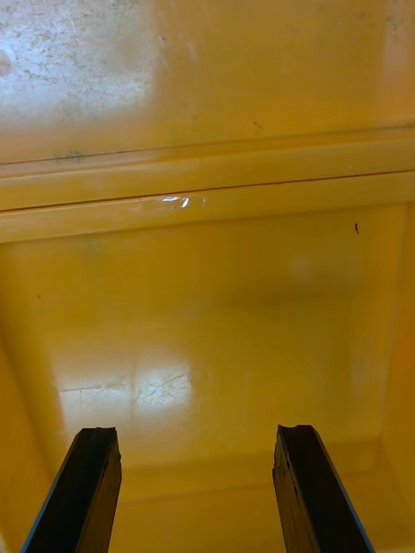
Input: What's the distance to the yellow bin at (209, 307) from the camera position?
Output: 262 mm
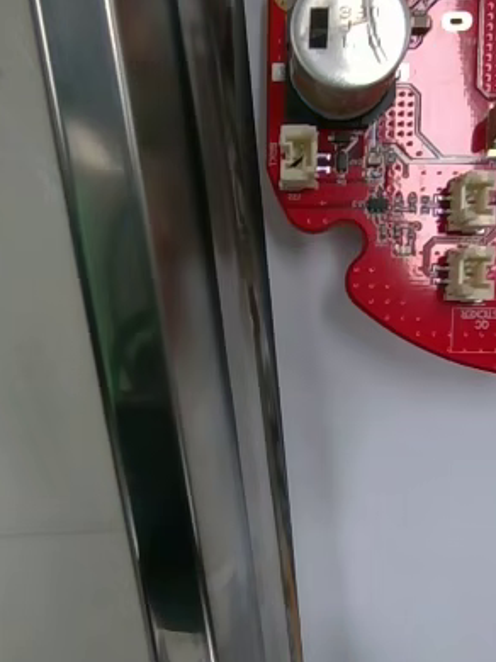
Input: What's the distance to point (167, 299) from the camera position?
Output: 94 mm
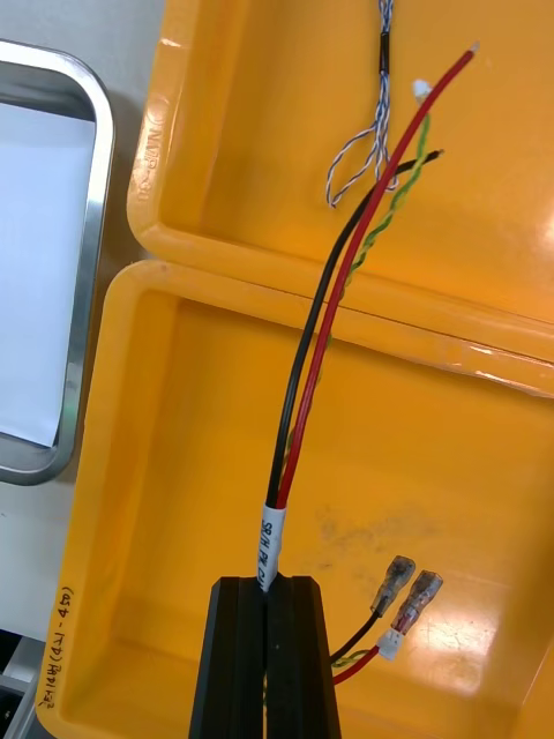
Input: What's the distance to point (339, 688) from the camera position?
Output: 332 mm
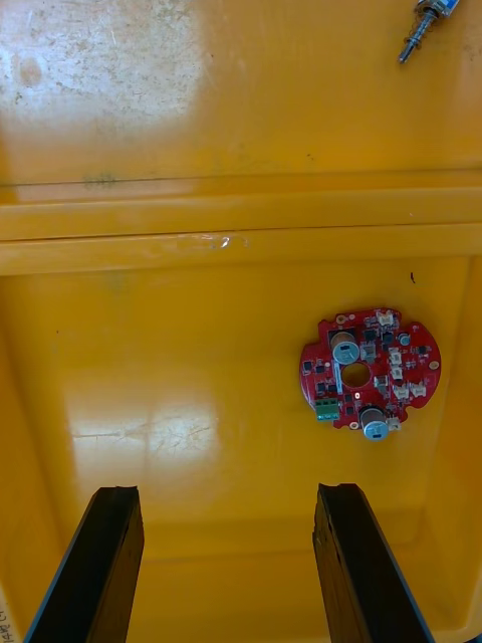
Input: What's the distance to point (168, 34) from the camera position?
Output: 197 mm
